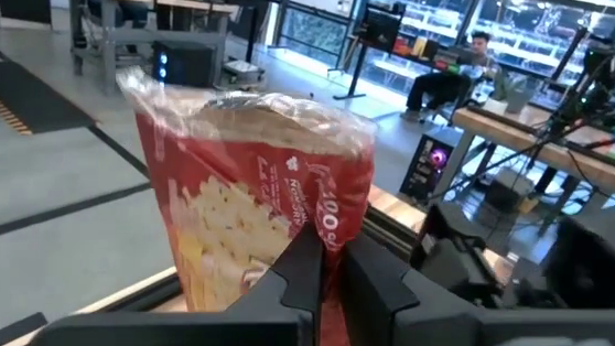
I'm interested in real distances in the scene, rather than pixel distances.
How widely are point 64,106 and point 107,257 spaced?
1873mm

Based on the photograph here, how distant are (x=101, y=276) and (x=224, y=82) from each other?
2720mm

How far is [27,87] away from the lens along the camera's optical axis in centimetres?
298.2

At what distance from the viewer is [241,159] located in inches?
4.09

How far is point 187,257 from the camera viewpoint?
0.13m

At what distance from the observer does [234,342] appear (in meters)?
0.04

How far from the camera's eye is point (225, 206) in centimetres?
11.4

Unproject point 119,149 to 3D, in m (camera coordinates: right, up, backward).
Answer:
(-1.329, 0.167, -2.465)

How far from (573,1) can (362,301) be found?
4355 mm

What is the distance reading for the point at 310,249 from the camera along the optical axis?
86 mm

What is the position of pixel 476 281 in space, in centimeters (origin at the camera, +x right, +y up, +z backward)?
(8.4, -5.4, -17.8)

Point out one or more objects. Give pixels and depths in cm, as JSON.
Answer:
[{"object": "red popcorn packet", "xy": [254, 186], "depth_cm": 10.5}]

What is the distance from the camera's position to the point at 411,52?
373.4cm

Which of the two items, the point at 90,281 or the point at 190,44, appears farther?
the point at 190,44

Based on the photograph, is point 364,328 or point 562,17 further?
point 562,17

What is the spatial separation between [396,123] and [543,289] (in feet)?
13.21

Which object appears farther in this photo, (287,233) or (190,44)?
(190,44)

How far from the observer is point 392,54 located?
152.66 inches
